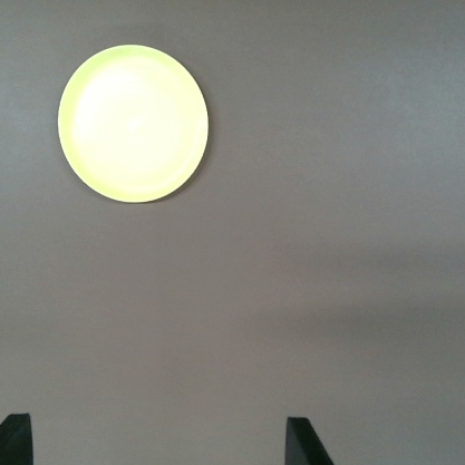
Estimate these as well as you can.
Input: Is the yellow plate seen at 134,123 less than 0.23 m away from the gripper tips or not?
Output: no
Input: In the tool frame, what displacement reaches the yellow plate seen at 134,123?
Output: 0.058 m left, 0.197 m up, 0.399 m forward
